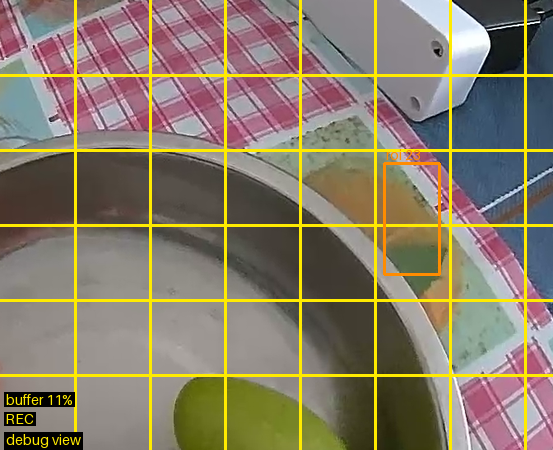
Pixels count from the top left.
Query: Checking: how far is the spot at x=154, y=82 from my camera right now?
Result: 23 cm.
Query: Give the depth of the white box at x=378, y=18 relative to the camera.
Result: 21 cm.
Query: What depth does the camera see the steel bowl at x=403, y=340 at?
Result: 14 cm.
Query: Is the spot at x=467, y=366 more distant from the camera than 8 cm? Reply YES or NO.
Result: YES.
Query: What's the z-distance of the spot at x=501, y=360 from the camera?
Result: 17 cm.
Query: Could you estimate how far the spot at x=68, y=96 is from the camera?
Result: 22 cm.
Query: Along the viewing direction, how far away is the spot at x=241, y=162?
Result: 16 cm.
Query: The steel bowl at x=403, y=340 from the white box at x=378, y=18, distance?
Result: 14 cm.
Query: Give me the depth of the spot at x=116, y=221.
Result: 18 cm.
